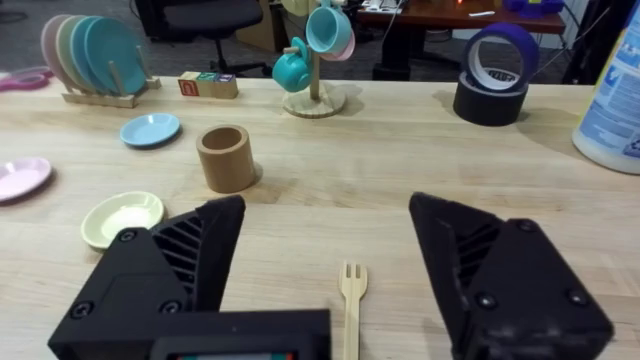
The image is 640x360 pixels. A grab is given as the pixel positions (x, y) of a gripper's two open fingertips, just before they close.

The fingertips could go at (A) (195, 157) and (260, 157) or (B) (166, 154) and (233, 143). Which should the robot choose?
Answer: A

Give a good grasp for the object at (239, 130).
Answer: [[192, 166], [261, 152]]

